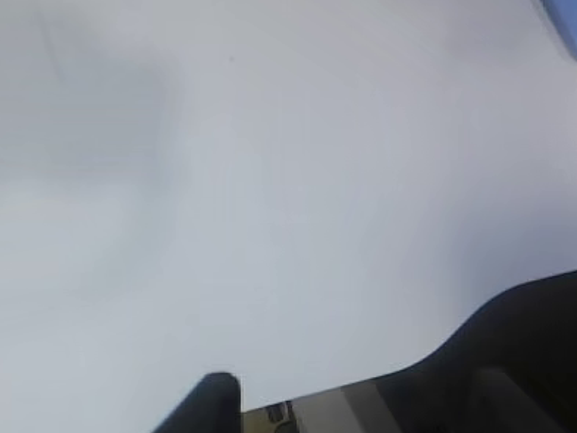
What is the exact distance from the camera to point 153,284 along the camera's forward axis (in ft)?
0.94

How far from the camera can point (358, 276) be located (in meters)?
0.29

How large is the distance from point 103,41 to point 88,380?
13.0 cm

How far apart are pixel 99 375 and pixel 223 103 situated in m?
0.12

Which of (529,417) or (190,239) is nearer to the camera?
(529,417)

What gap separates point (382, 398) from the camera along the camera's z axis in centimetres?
74.2

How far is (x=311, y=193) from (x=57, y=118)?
0.10 metres

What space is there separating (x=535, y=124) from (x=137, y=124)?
15.8 centimetres

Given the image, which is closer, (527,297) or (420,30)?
(420,30)

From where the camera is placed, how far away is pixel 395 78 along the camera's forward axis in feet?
0.93

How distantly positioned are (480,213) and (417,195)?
2.9 cm

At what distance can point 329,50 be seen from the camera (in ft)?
0.91

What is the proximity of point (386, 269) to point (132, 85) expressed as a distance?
0.401 ft

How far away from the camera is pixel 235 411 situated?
10.9cm

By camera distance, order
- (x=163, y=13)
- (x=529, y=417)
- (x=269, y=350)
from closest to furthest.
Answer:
1. (x=529, y=417)
2. (x=163, y=13)
3. (x=269, y=350)

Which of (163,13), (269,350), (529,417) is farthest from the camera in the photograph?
(269,350)

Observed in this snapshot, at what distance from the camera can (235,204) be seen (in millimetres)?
284

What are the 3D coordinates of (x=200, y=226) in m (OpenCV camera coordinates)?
(-0.034, 0.004, 0.284)

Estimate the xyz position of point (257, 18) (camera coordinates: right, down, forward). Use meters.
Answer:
(-0.011, -0.074, 0.273)

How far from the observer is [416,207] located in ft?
0.96

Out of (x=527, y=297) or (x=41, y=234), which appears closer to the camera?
(x=41, y=234)

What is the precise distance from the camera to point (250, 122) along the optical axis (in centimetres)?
28.0

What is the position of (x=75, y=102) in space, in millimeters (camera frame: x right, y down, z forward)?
(-77, -42, 272)
